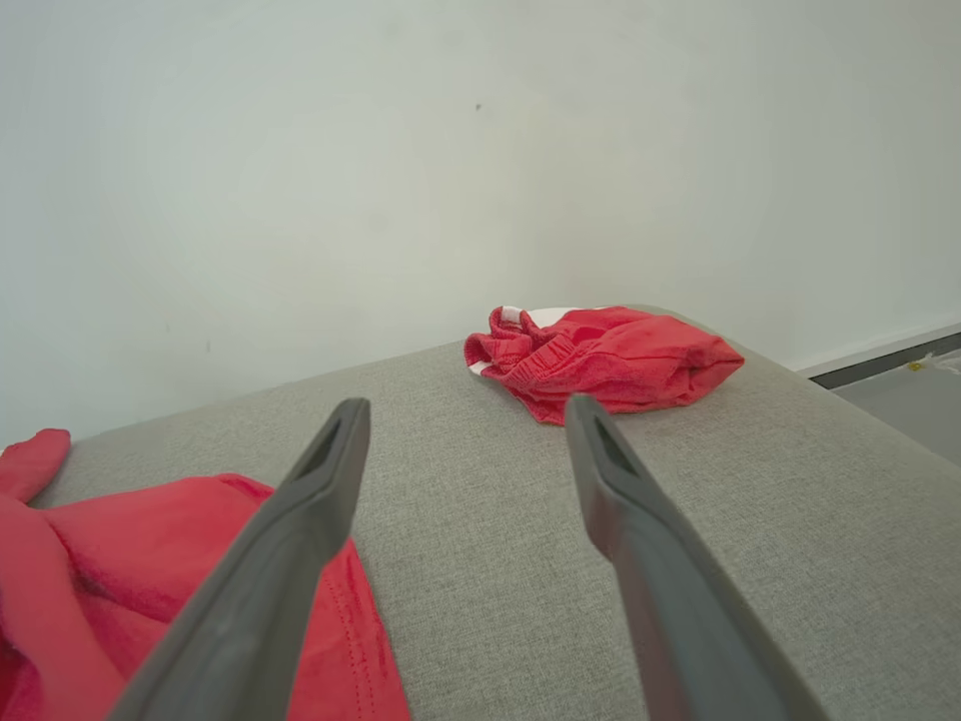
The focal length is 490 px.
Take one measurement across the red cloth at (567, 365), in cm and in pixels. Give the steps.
Physical span ≈ 19.1 cm
Edges: (471, 366), (742, 364)
Apparent span = √((742 − 471)² + (366 − 364)²) = 271 px
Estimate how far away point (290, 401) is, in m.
0.41
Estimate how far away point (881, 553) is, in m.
0.22
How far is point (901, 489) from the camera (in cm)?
25.1
